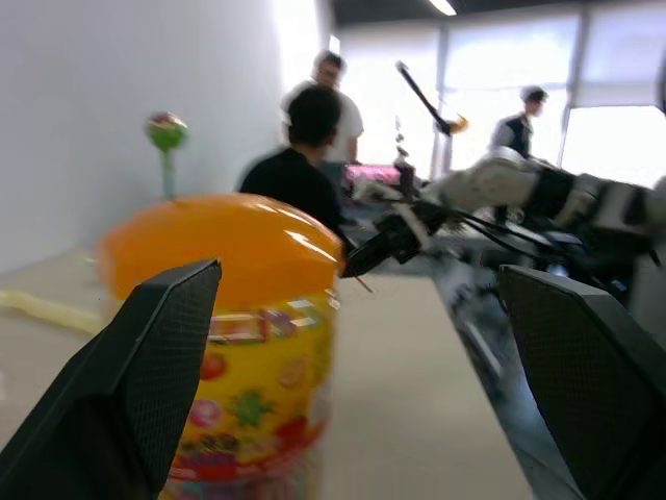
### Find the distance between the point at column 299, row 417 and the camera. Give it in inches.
8.1 in.

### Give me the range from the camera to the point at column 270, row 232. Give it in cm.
19.5 cm.

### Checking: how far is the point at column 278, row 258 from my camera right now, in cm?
18.9 cm.

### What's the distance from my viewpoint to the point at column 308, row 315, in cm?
19.9 cm.

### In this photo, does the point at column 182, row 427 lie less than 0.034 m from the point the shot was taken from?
No.

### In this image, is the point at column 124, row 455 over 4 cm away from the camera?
Yes.

